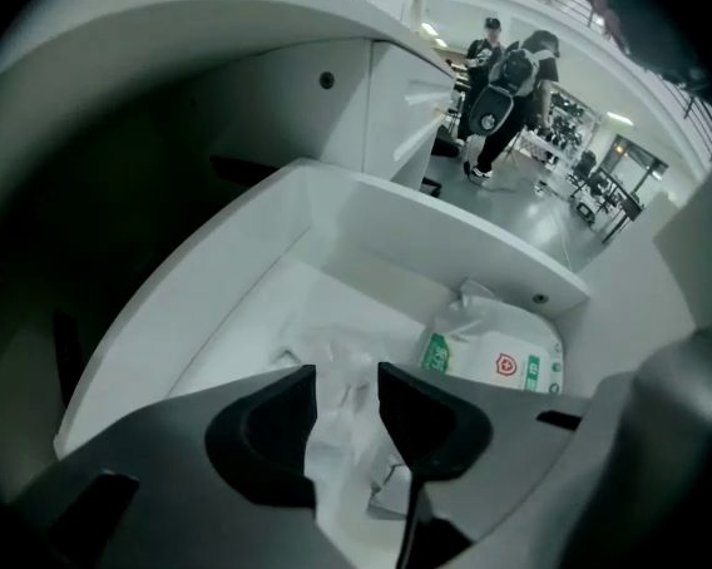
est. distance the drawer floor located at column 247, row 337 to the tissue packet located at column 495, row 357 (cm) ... 19.5
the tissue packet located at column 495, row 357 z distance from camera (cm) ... 11.1
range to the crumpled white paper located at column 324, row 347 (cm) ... 14.0
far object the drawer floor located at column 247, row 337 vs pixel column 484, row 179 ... pixel column 484, row 179
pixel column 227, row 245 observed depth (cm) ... 12.2
